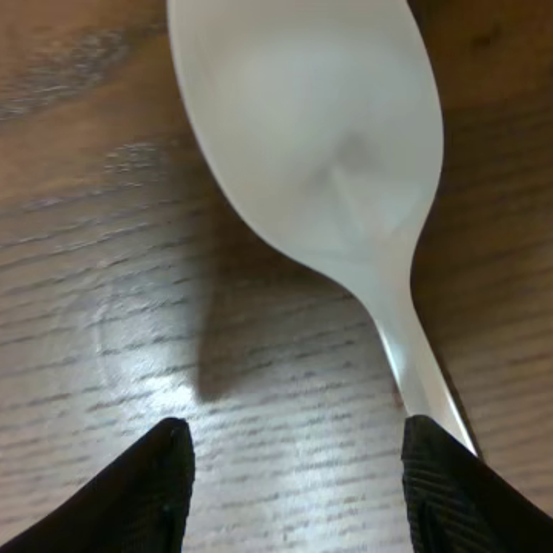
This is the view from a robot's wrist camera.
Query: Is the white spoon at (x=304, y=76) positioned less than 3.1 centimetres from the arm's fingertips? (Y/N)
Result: N
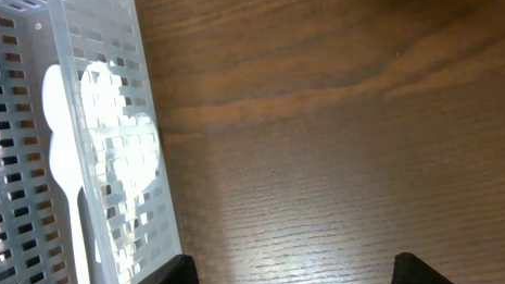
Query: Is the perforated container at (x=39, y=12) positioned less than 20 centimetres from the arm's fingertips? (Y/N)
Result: N
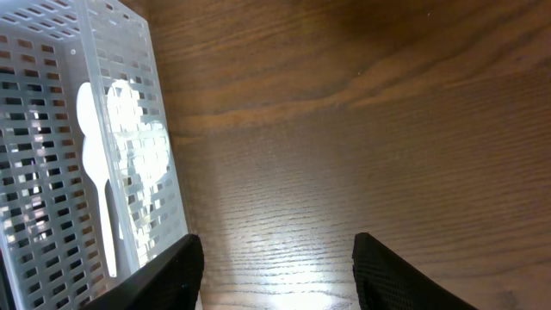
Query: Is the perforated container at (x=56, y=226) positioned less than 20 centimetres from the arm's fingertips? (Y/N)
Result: N
